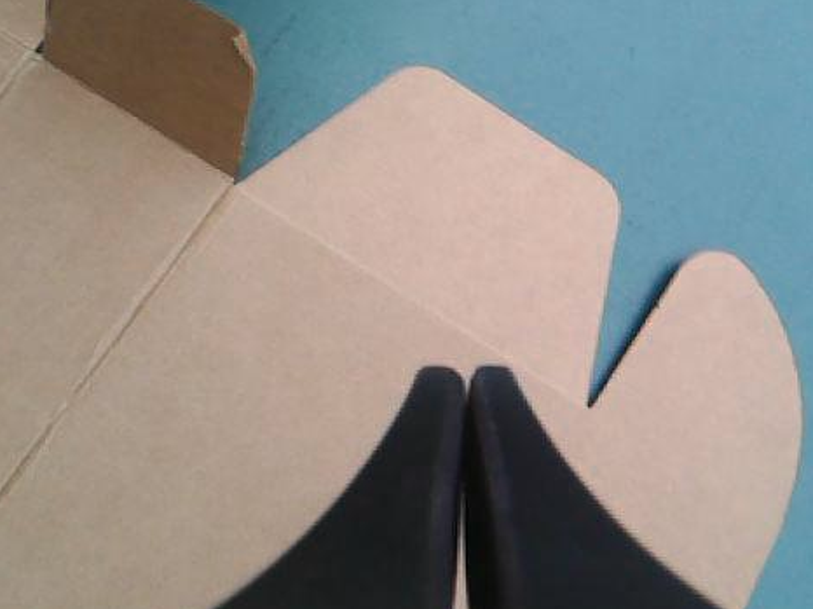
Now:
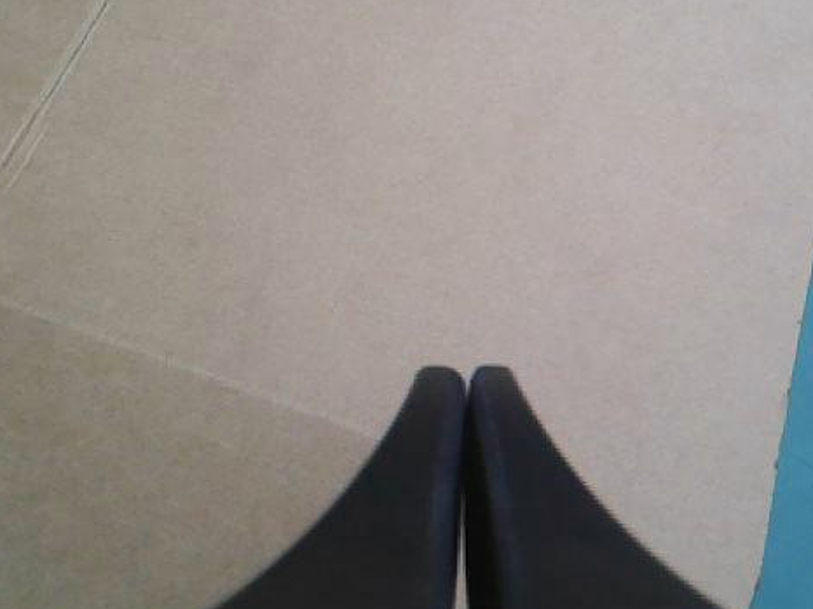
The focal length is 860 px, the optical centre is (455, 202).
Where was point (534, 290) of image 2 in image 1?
out of view
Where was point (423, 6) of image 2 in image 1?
hidden
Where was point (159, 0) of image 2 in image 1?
[51, 529]
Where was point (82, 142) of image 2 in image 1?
out of view
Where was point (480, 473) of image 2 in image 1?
on the gripper
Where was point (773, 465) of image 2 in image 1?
out of view
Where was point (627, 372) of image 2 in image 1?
out of view
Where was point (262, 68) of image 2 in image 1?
out of view
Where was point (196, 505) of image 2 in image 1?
out of view
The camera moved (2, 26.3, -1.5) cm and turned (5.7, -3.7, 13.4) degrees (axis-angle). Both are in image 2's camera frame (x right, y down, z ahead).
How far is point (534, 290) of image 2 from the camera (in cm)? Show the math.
In image 1: out of view, so can't triangulate
Estimated depth: about 30.3 cm
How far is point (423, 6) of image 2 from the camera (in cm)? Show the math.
In image 1: hidden, so can't triangulate
Estimated depth: about 34.3 cm
